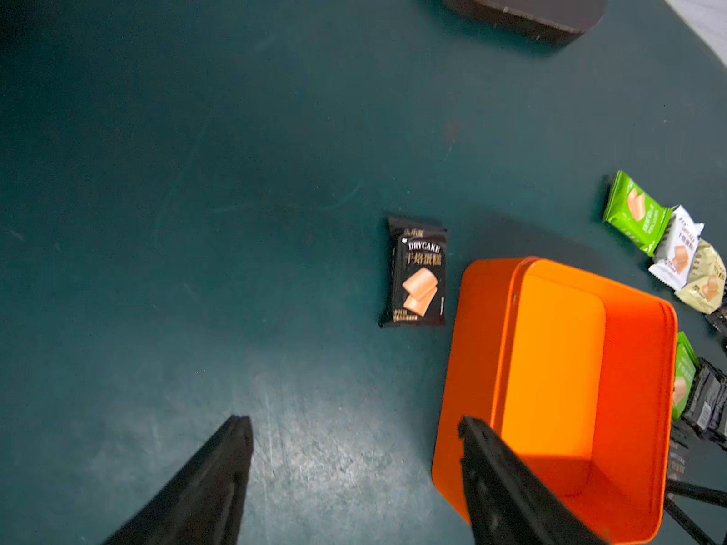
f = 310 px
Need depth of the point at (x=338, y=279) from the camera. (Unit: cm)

around 21.8 centimetres

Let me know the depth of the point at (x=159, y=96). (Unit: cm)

around 17.8 centimetres

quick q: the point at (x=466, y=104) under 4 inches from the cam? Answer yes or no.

no

